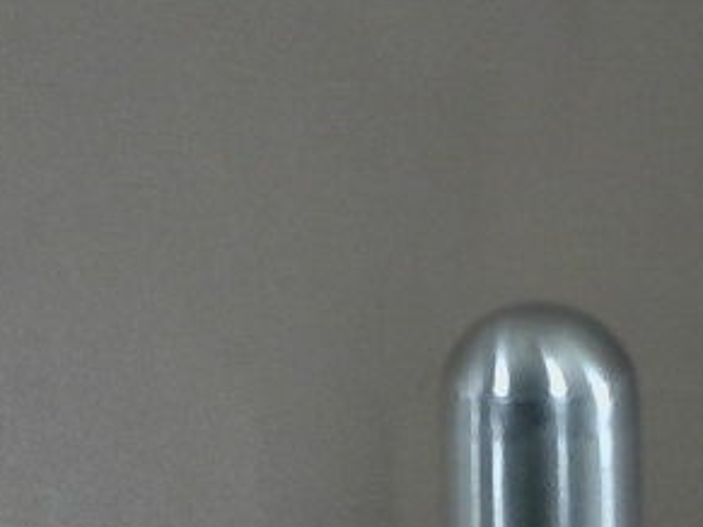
Is the spot at [15, 419] nearer the camera than the spot at [687, 61] is? True or false?
Answer:
False
Would you say the spot at [609, 105] lies more than 90 millimetres from where the camera is? True or false?
Answer:
True
How far apart are the spot at [687, 61] and the spot at [520, 201] in real space, point to point? [millimetres] A rough figure will do.
Answer:
Straight line: 42 millimetres.
Estimate the distance between the camera and the spot at [619, 235]. [millimetres] A rough figure will do.
Answer:
That's 216 millimetres.
What's the spatial distance between the spot at [619, 235] and the spot at [609, 105]? [millimetres] A rough figure will do.
Answer:
26 millimetres
Depth of the spot at [660, 518] from the viewer? [millimetres] A rough figure will do.
Answer:
Roughly 224 millimetres from the viewpoint.
What distance is the spot at [520, 201] from the camera at? [millimetres] A rough figure will do.
Answer:
Close to 220 millimetres.
